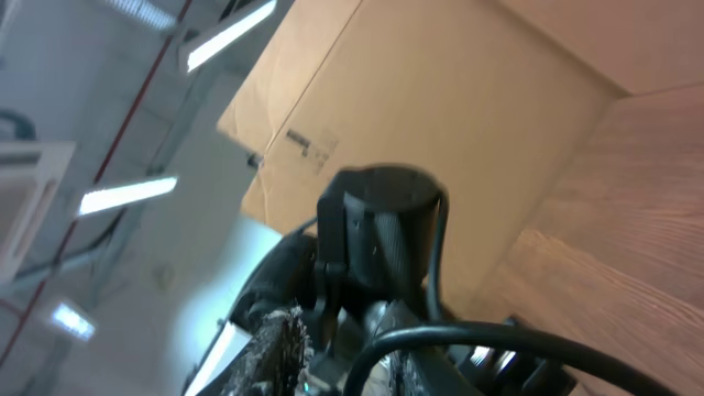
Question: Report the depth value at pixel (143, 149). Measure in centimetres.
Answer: Approximately 370.9 centimetres.

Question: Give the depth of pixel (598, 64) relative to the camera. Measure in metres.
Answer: Approximately 0.801 metres.

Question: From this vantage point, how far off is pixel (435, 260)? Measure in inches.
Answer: 8.4 inches or so.

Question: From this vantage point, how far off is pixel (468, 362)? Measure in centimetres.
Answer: It's roughly 18.3 centimetres from the lens.

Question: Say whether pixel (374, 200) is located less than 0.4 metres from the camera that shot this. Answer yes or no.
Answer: yes

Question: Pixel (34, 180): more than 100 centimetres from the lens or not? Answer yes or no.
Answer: yes

